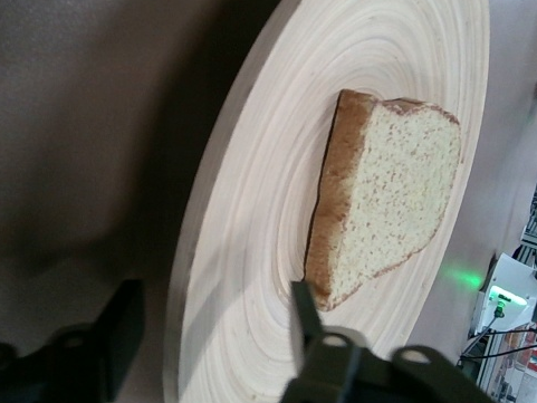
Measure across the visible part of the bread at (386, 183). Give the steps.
Physical span ≈ 11.3 cm
Opposite edges: (365, 284), (404, 98)
Apparent span = √((404 - 365)² + (284 - 98)²) = 190 px
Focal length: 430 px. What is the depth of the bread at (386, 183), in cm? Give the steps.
Depth = focal length · physical span / apparent span = 430 · 11.3 / 190 = 25.6 cm
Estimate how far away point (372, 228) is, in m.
0.250
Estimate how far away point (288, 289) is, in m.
0.229
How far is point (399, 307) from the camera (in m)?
0.327
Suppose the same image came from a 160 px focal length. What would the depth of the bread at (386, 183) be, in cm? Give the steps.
Depth = focal length · physical span / apparent span = 160 · 11.3 / 190 = 9.5 cm
